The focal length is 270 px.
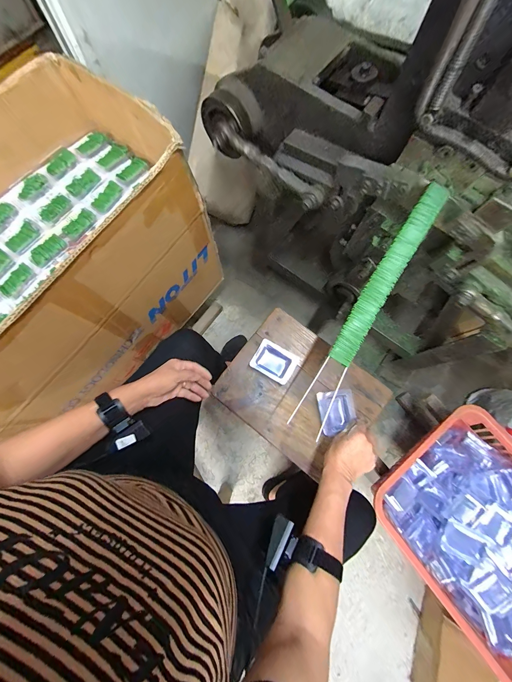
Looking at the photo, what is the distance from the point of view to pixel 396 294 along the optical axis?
4.000ft

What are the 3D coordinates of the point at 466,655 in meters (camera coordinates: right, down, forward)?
(0.553, 0.827, 0.718)

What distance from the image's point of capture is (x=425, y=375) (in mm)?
1088

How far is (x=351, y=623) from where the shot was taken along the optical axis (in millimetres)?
818

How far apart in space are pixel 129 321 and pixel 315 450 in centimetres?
47.1

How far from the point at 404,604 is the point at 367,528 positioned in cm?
69.5

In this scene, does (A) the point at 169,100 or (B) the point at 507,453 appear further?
(A) the point at 169,100

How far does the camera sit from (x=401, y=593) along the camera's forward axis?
3.109 ft

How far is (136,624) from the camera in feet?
0.66

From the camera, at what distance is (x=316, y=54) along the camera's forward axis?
1.717 ft

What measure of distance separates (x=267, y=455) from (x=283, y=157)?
3.020 ft

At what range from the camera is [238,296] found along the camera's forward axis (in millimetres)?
1119

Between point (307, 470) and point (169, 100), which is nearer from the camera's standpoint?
point (307, 470)

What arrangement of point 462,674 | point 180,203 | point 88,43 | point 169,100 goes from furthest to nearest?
point 169,100
point 462,674
point 88,43
point 180,203

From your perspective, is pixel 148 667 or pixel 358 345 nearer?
pixel 148 667

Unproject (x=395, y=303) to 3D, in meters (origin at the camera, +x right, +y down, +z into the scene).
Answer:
(0.623, -0.169, 1.218)

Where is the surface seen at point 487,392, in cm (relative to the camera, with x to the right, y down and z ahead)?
(87.1, 19.5, 102.7)

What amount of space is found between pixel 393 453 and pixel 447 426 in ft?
1.34

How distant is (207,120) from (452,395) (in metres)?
1.44

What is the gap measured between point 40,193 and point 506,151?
75.4 cm

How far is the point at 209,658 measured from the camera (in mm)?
216

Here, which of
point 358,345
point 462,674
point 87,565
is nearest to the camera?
point 87,565

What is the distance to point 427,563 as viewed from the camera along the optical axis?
66.2 centimetres
